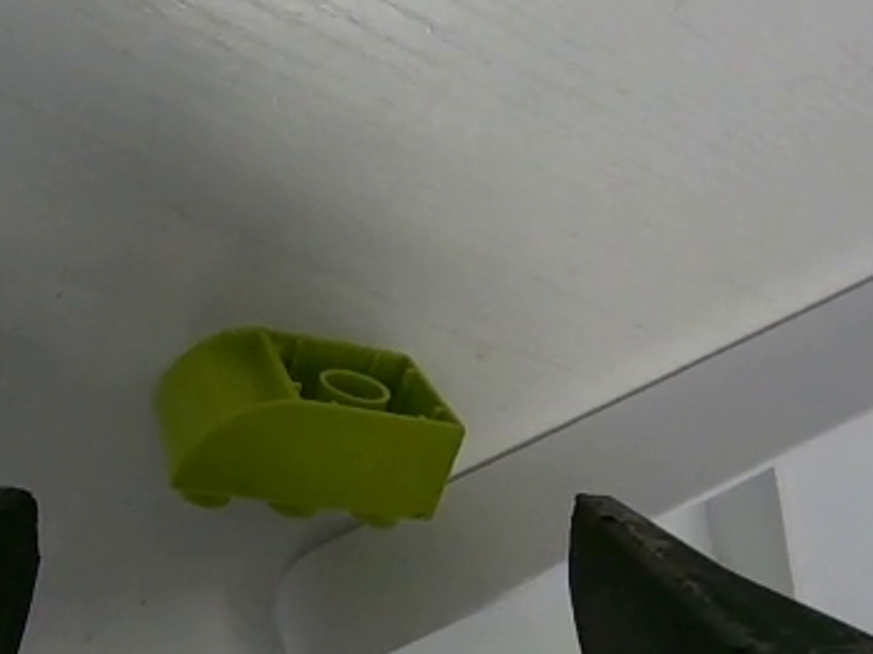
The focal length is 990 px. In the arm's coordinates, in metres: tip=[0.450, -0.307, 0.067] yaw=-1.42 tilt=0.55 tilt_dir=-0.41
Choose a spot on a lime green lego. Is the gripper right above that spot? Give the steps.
Lime green lego: at (293, 421)
Spot straight below the gripper: (271, 467)
Gap right in the picture ≈ 0.004 m
Gap up in the picture ≈ 0.008 m
Picture right, in the arm's axes = (cos(yaw), sin(yaw)) = (cos(-1.42), sin(-1.42)) = (0.150, -0.989)
Picture up, in the arm's axes = (-sin(yaw), cos(yaw)) = (0.989, 0.150)
Move = gap right × picture right + gap up × picture up = 0.004 × (0.150, -0.989) + 0.008 × (0.989, 0.150) = (0.009, -0.003) m
Target = tip + move = (0.450, -0.307) + (0.009, -0.003) = (0.459, -0.310) m
Length of the move = √(0.009² + (-0.003)²) = 0.009 m
Lined up (within 0.02 m)? 0.009 < 0.02, so yes
